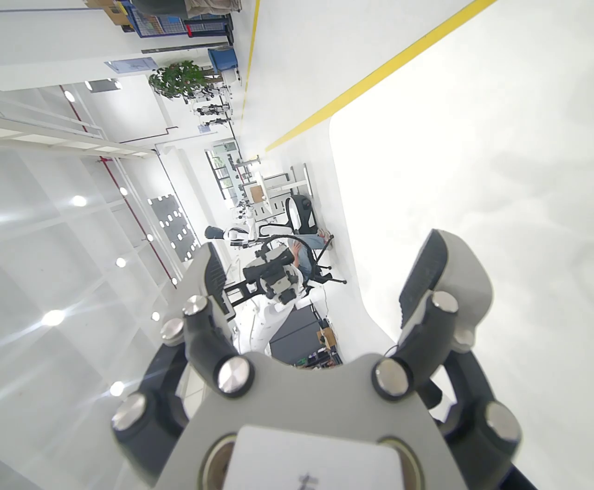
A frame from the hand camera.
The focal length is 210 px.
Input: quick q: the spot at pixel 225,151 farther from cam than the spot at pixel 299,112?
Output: Yep.
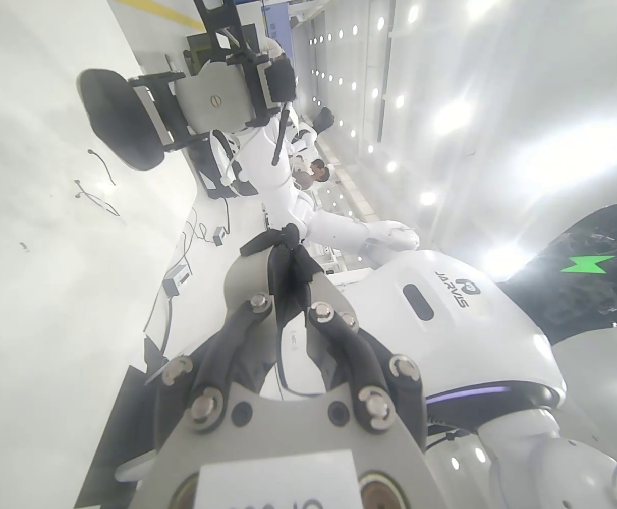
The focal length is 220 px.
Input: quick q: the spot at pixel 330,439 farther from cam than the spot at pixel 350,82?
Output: Nope.
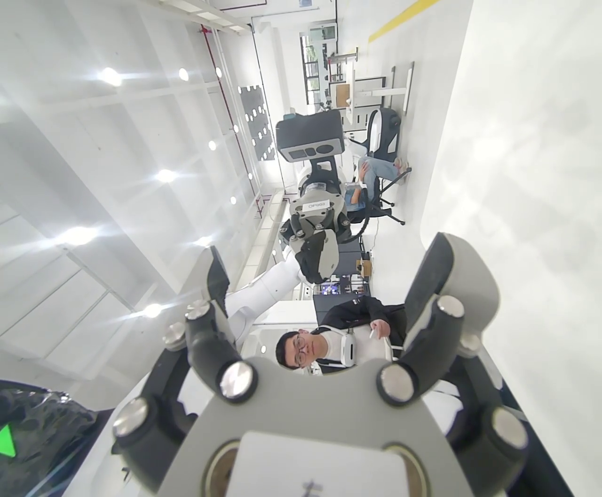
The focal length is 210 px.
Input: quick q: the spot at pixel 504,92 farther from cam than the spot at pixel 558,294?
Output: Yep.
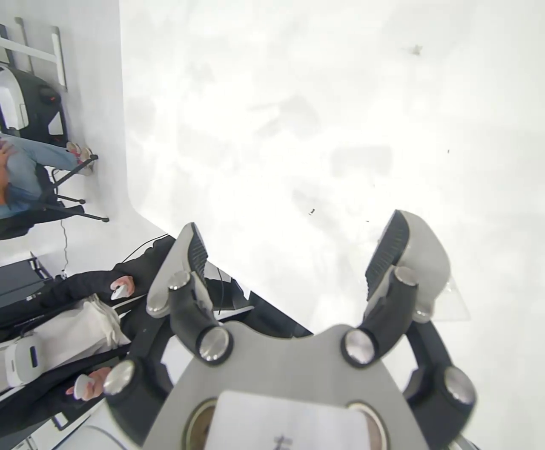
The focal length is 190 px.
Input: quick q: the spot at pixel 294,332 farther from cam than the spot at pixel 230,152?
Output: Yep.
